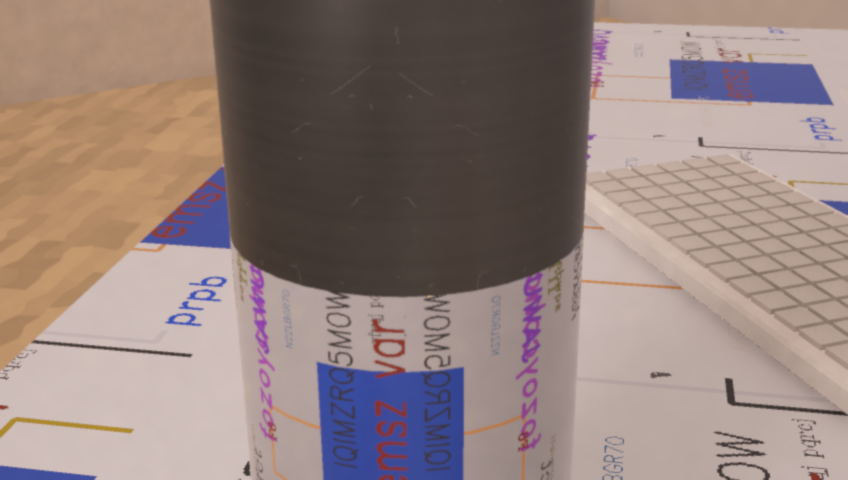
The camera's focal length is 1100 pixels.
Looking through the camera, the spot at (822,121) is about 86.6cm away.
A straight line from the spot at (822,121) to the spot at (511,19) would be 71.3cm long.
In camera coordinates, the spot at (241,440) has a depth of 46.3cm.
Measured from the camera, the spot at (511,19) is 21.9cm away.
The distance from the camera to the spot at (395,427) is 24.9cm.
